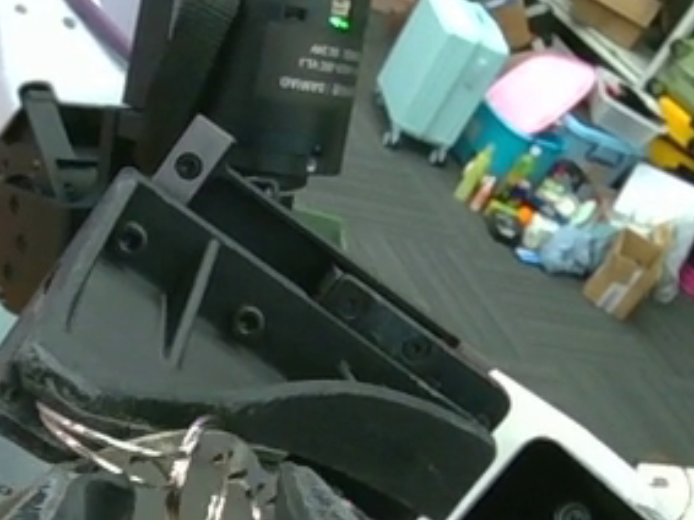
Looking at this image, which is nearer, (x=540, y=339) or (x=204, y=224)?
(x=204, y=224)

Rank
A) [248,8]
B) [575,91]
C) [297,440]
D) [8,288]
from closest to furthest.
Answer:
[297,440] < [248,8] < [8,288] < [575,91]

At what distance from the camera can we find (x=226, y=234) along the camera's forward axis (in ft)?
0.77

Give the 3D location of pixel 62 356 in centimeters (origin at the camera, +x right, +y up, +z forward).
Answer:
(-4.3, -1.4, 15.5)

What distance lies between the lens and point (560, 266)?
370.0 cm

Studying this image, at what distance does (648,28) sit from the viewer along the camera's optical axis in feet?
15.13

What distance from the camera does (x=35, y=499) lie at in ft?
0.41

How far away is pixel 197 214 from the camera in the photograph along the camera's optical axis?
23.3 centimetres

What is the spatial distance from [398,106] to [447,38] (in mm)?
306

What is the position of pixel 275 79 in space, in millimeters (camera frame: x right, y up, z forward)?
(-20, 48, 290)

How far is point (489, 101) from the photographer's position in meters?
3.98

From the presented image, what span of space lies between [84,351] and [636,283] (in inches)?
142.56

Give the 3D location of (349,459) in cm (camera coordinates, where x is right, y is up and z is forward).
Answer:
(0.0, -4.0, 21.0)

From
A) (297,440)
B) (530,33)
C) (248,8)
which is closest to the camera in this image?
(297,440)

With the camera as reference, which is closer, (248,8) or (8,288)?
(248,8)

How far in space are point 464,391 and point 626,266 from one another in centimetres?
356.4

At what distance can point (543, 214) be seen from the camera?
3.80 m

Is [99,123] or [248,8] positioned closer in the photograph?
[248,8]

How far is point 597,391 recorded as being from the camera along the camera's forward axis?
3106 millimetres

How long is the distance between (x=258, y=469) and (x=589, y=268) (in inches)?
144.34

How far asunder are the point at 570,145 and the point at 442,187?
543 mm

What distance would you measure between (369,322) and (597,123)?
401.3 centimetres

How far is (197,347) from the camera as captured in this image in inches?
7.96
